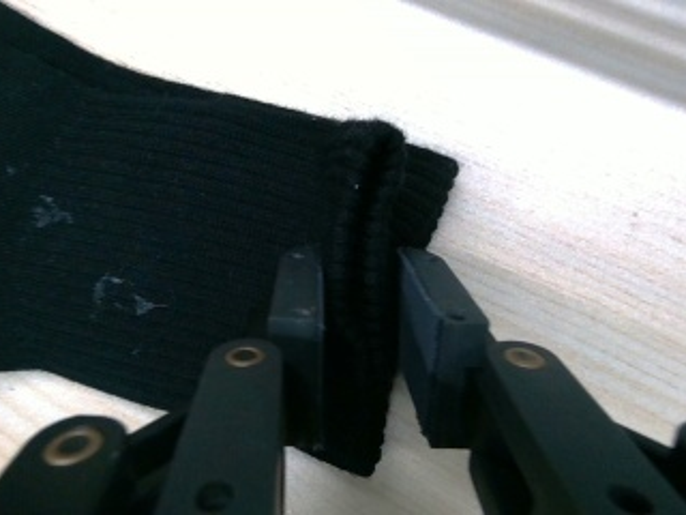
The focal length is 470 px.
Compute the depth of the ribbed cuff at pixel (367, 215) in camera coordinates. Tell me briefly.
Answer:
Relative to the camera, the ribbed cuff at pixel (367, 215) sits at a depth of 9.2cm.
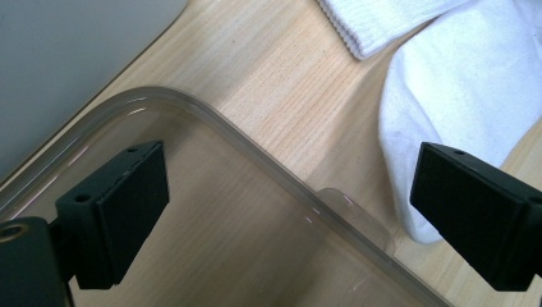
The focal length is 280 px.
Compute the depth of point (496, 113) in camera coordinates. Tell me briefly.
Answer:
Relative to the camera, point (496, 113) sits at a depth of 15.5cm.
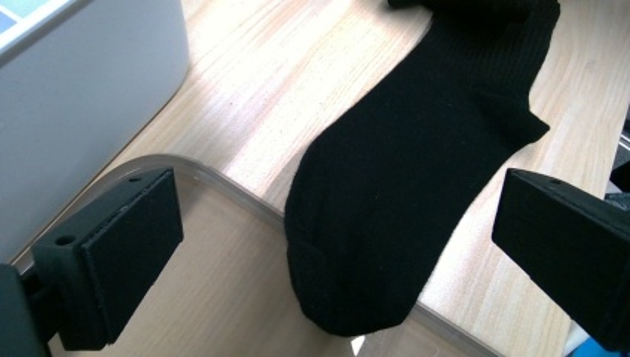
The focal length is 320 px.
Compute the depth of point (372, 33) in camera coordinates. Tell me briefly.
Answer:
Relative to the camera, point (372, 33) sits at a depth of 19.8cm.
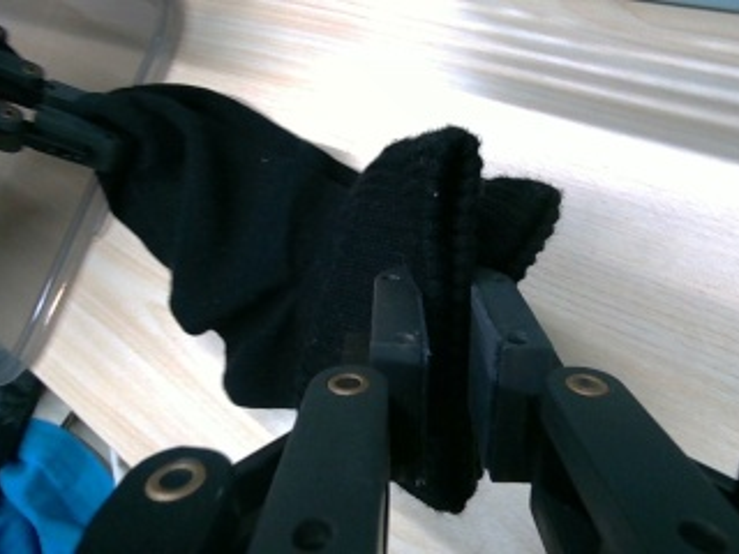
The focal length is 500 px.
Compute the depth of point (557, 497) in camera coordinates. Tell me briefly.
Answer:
Relative to the camera, point (557, 497) sits at a depth of 6.6cm.
